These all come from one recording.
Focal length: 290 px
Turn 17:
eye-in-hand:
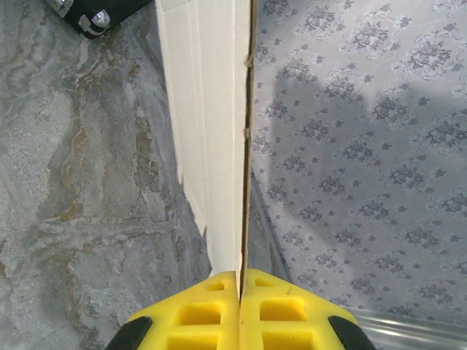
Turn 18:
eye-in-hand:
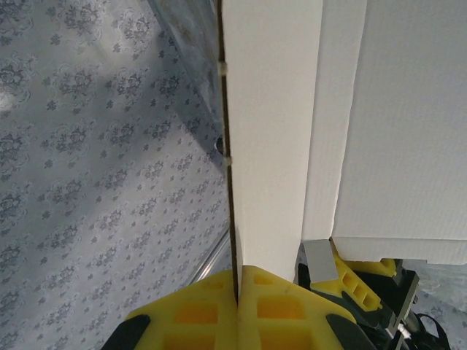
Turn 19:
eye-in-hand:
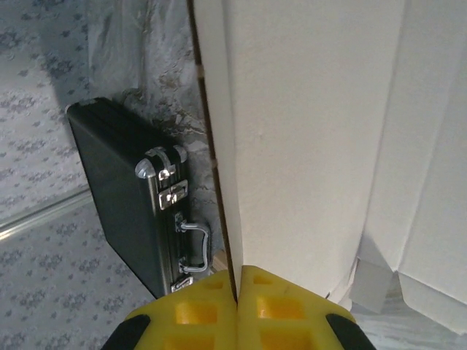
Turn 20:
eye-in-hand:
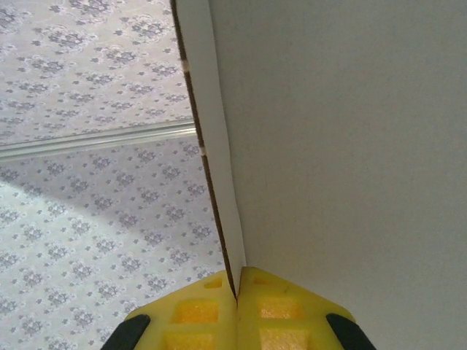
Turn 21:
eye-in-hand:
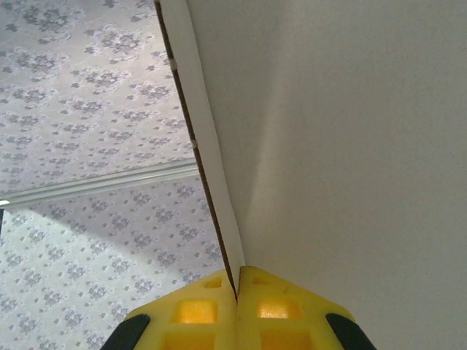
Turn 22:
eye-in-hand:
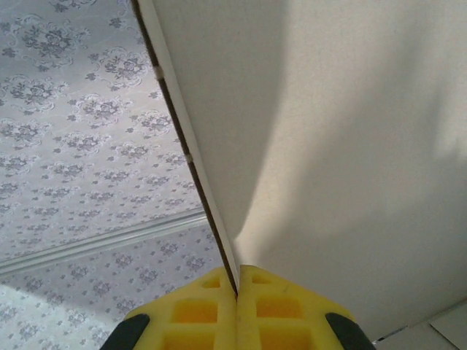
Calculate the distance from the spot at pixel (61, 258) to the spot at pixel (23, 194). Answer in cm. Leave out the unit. 32.4
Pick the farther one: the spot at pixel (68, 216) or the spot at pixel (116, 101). spot at pixel (68, 216)
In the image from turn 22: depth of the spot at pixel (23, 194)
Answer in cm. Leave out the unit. 56.1
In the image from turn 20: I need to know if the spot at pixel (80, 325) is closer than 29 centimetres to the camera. nope
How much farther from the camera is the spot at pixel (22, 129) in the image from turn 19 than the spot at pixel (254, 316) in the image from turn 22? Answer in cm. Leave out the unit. 44.1
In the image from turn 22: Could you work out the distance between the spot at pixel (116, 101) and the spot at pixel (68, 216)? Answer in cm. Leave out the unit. 39.0
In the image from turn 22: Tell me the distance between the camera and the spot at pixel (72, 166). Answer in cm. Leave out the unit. 52.4
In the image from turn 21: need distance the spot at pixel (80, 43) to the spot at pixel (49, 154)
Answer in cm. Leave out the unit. 37.6
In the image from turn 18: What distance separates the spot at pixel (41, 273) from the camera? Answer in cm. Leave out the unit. 48.0
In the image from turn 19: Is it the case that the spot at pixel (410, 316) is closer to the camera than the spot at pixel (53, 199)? yep
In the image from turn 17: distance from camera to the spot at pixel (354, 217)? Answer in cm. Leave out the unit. 55.6
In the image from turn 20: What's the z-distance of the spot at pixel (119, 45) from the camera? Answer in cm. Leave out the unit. 48.1
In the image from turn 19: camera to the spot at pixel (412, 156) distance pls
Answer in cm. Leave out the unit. 17.0
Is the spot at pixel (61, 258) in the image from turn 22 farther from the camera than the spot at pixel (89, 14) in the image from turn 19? yep
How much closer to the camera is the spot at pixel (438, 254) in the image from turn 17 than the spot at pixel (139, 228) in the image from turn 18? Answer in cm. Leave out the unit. 14.1
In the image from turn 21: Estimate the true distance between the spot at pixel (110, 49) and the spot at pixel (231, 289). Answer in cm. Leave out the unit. 42.7
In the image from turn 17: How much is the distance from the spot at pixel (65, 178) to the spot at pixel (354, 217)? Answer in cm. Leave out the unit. 49.6
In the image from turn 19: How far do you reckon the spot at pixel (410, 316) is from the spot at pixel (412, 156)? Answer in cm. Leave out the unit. 13.1
